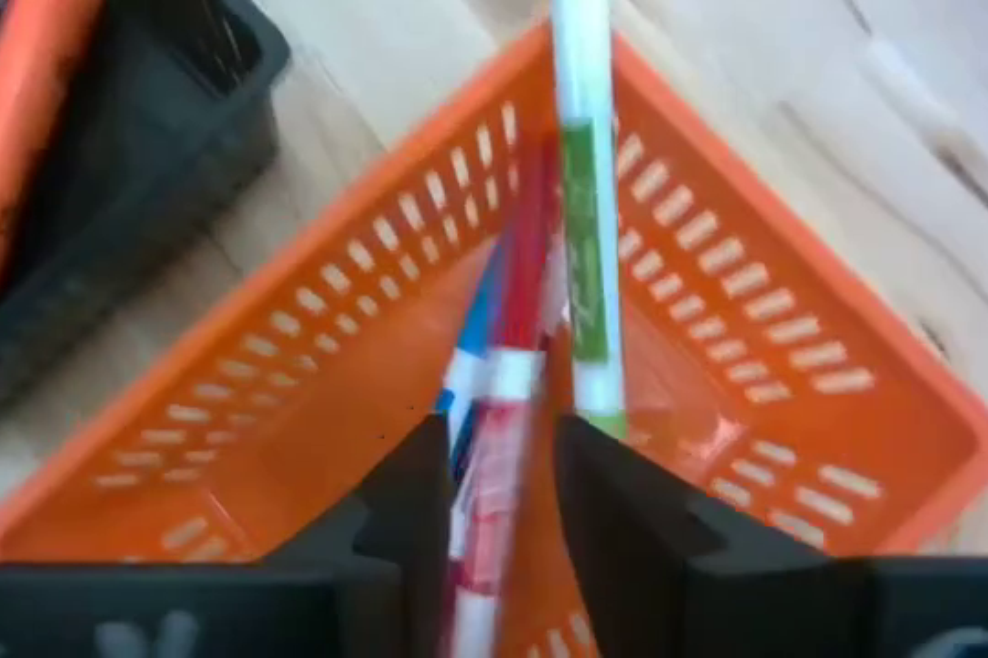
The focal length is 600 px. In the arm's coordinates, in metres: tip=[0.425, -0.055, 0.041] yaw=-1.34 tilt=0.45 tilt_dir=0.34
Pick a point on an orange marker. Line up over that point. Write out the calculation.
Orange marker: pixel (46, 26)
Spot straight below the gripper: (496, 416)
Gap right in the picture: about -0.119 m
Gap up in the picture: about 0.104 m
Picture right, in the arm's axes = (cos(yaw), sin(yaw)) = (cos(-1.34), sin(-1.34)) = (0.229, -0.973)
Picture up, in the arm's axes = (-sin(yaw), cos(yaw)) = (0.973, 0.229)
Move = gap right * picture right + gap up * picture up = -0.119 * (0.229, -0.973) + 0.104 * (0.973, 0.229) = (0.074, 0.140) m
Goal = tip + move = (0.425, -0.055) + (0.074, 0.140) = (0.499, 0.085) m
Length of the move = sqrt(0.074^2 + 0.140^2) = 0.158 m
Lined up already (within 0.02 m)? 0.158 >= 0.02, so no
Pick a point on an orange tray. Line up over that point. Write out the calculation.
Orange tray: pixel (798, 408)
Spot straight below the gripper: (496, 416)
Gap right in the picture: about 0.072 m
Gap up in the picture: about 0.003 m
Picture right, in the arm's axes = (cos(yaw), sin(yaw)) = (cos(-1.34), sin(-1.34)) = (0.229, -0.973)
Picture up, in the arm's axes = (-sin(yaw), cos(yaw)) = (0.973, 0.229)
Move = gap right * picture right + gap up * picture up = 0.072 * (0.229, -0.973) + 0.003 * (0.973, 0.229) = (0.019, -0.069) m
Goal = tip + move = (0.425, -0.055) + (0.019, -0.069) = (0.444, -0.124) m
Length of the move = sqrt(0.019^2 + (-0.069)^2) = 0.072 m
Lined up already (within 0.02 m)? 0.072 >= 0.02, so no
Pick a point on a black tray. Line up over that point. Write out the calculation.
Black tray: pixel (163, 97)
Spot straight below the gripper: (496, 416)
Gap right in the picture: about -0.096 m
Gap up in the picture: about 0.091 m
Picture right, in the arm's axes = (cos(yaw), sin(yaw)) = (cos(-1.34), sin(-1.34)) = (0.229, -0.973)
Picture up, in the arm's axes = (-sin(yaw), cos(yaw)) = (0.973, 0.229)
Move = gap right * picture right + gap up * picture up = -0.096 * (0.229, -0.973) + 0.091 * (0.973, 0.229) = (0.067, 0.114) m
Goal = tip + move = (0.425, -0.055) + (0.067, 0.114) = (0.492, 0.059) m
Length of the move = sqrt(0.067^2 + 0.114^2) = 0.132 m
Lined up already (within 0.02 m)? 0.132 >= 0.02, so no
